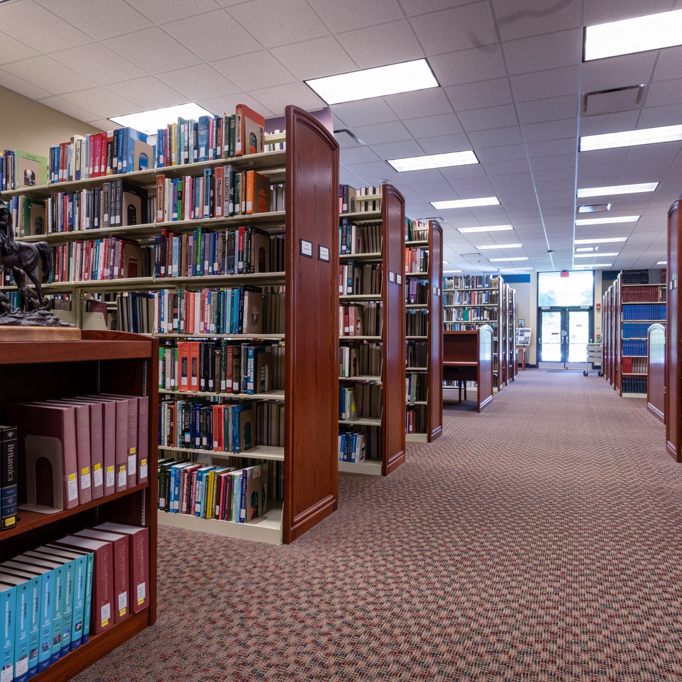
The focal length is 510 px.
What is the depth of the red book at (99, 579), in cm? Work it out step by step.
Edge pixels: (67, 535), (104, 631)
Physical size ≈ 34.3 cm
Apparent size = sqrt((104 - 67)^2 + (631 - 535)^2) = 103 px
Depth = focal length * physical size / apparent size = 510 * 34.3 / 103 = 169.8 cm
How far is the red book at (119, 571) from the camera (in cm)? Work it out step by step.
Edge pixels: (85, 528), (128, 616)
Physical size ≈ 34.1 cm
Apparent size = sqrt((128 - 85)^2 + (616 - 528)^2) = 98 px
Depth = focal length * physical size / apparent size = 510 * 34.1 / 98 = 177.5 cm
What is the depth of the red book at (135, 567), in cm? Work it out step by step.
Edge pixels: (108, 522), (147, 606)
Physical size ≈ 33.7 cm
Apparent size = sqrt((147 - 108)^2 + (606 - 522)^2) = 93 px
Depth = focal length * physical size / apparent size = 510 * 33.7 / 93 = 184.8 cm
